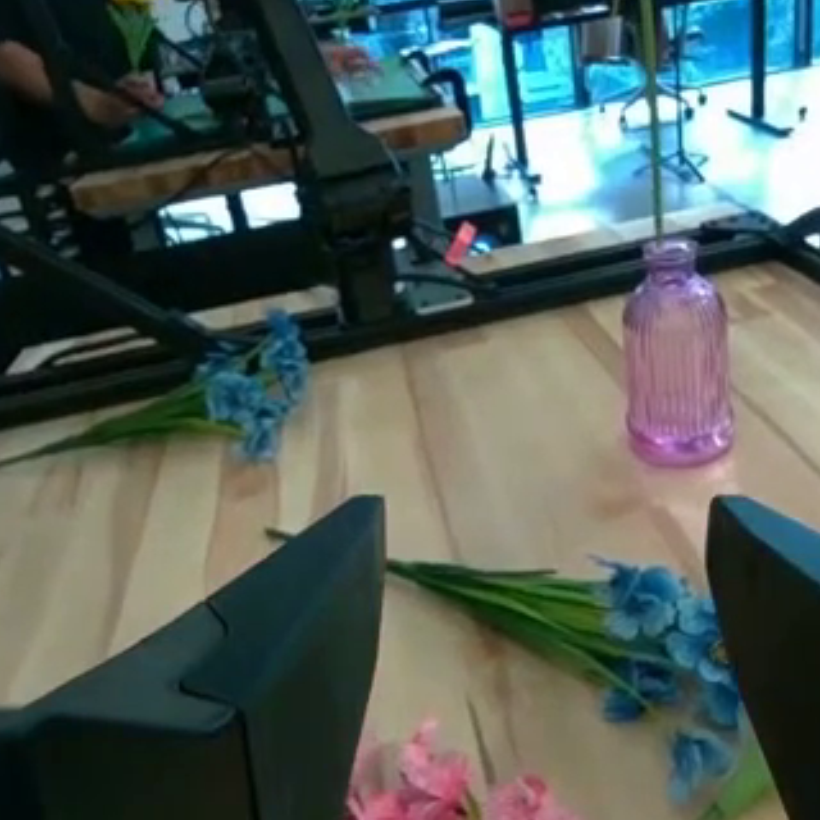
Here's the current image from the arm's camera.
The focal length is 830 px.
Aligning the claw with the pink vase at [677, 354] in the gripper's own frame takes 10 centimeters right and 9 centimeters down.
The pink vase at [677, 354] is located 37 centimeters from the end effector's fingertips.
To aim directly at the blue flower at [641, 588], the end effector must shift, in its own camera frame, down.
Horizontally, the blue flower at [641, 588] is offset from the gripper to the right.
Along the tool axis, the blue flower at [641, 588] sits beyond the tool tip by 20 centimeters.
